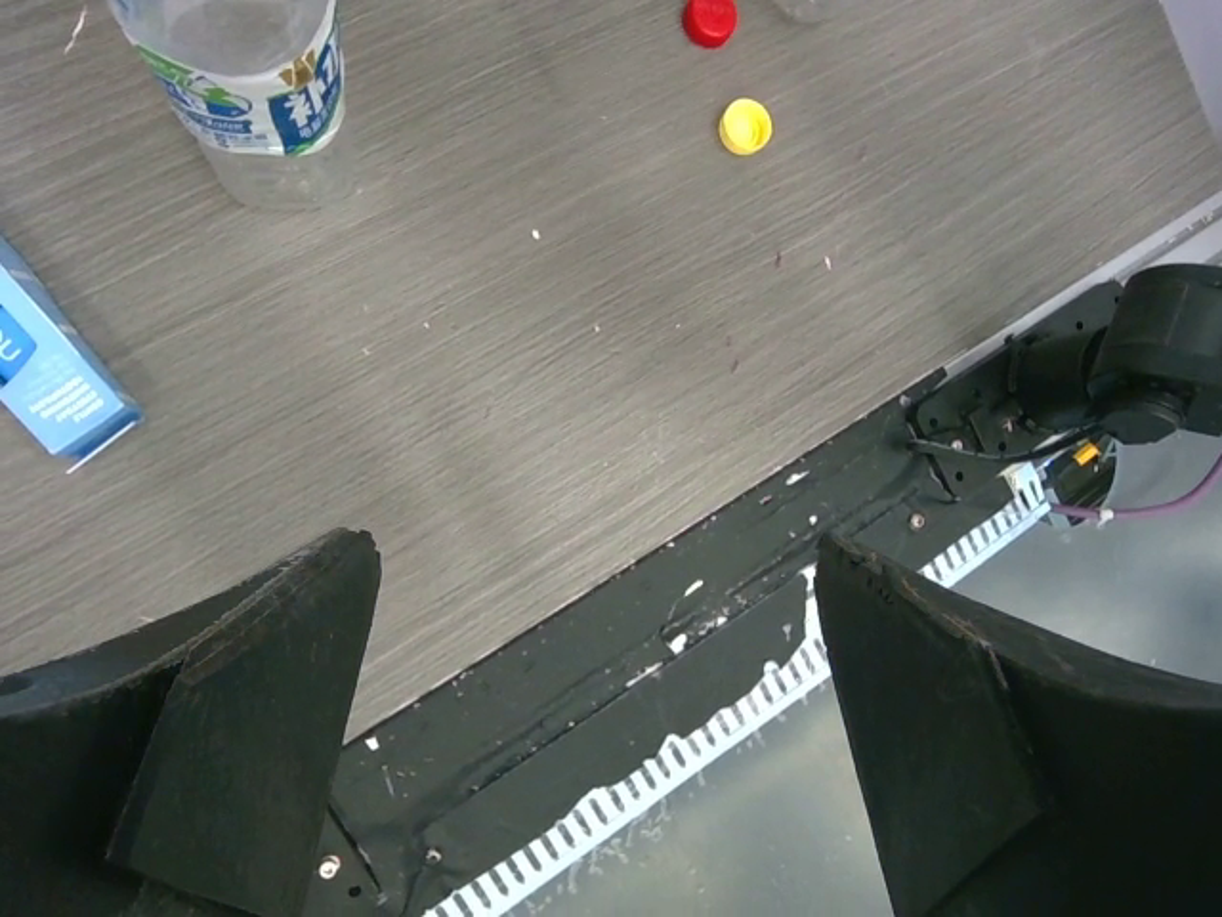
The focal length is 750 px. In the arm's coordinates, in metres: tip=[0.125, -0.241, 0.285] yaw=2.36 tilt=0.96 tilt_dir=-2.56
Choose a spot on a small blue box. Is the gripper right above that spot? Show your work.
Small blue box: pixel (58, 386)
Going straight down, the gripper lands at: (462, 523)
Gap right in the image ≈ -0.182 m
Gap up in the image ≈ 0.063 m
Image right, in the arm's axes = (cos(yaw), sin(yaw)) = (cos(2.36), sin(2.36)) = (-0.710, 0.704)
Image up, in the arm's axes = (-sin(yaw), cos(yaw)) = (-0.704, -0.710)
Move = gap right × image right + gap up × image up = -0.182 × (-0.710, 0.704) + 0.063 × (-0.704, -0.710) = (0.085, -0.173) m
Target = tip + move = (0.125, -0.241) + (0.085, -0.173) = (0.210, -0.414) m
Distance to move = √(0.085² + (-0.173)²) = 0.193 m
Lined up (within 0.02 m)? 0.193 ≥ 0.02, so no
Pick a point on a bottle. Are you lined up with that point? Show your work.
Bottle: pixel (249, 71)
Going straight down, the gripper lands at: (462, 523)
Gap right in the image ≈ -0.086 m
Gap up in the image ≈ 0.153 m
Image right, in the arm's axes = (cos(yaw), sin(yaw)) = (cos(2.36), sin(2.36)) = (-0.710, 0.704)
Image up, in the arm's axes = (-sin(yaw), cos(yaw)) = (-0.704, -0.710)
Move = gap right × image right + gap up × image up = -0.086 × (-0.710, 0.704) + 0.153 × (-0.704, -0.710) = (-0.047, -0.169) m
Target = tip + move = (0.125, -0.241) + (-0.047, -0.169) = (0.078, -0.410) m
Distance to move = √((-0.047)² + (-0.169)²) = 0.175 m
Lined up (within 0.02 m)? 0.175 ≥ 0.02, so no
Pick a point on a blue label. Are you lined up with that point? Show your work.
Blue label: pixel (14, 342)
Going straight down, the gripper lands at: (462, 523)
Gap right in the image ≈ -0.201 m
Gap up in the image ≈ 0.083 m
Image right, in the arm's axes = (cos(yaw), sin(yaw)) = (cos(2.36), sin(2.36)) = (-0.710, 0.704)
Image up, in the arm's axes = (-sin(yaw), cos(yaw)) = (-0.704, -0.710)
Move = gap right × image right + gap up × image up = -0.201 × (-0.710, 0.704) + 0.083 × (-0.704, -0.710) = (0.084, -0.200) m
Target = tip + move = (0.125, -0.241) + (0.084, -0.200) = (0.209, -0.441) m
Distance to move = √(0.084² + (-0.200)²) = 0.217 m
Lined up (within 0.02 m)? 0.217 ≥ 0.02, so no
